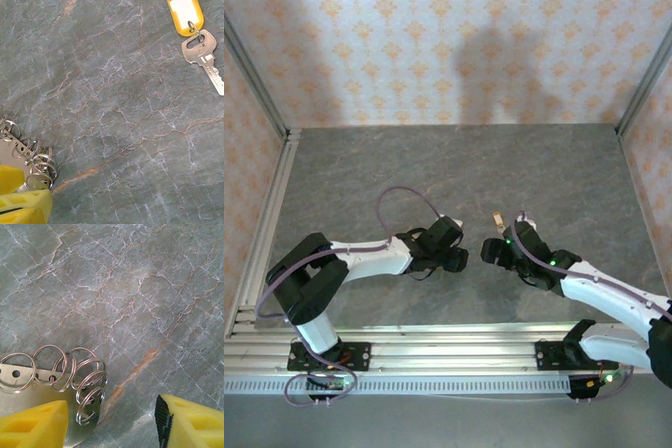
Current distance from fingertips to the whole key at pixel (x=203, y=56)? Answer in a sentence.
The separation between the fingertips and the whole key at pixel (x=203, y=56) measures 127 mm.
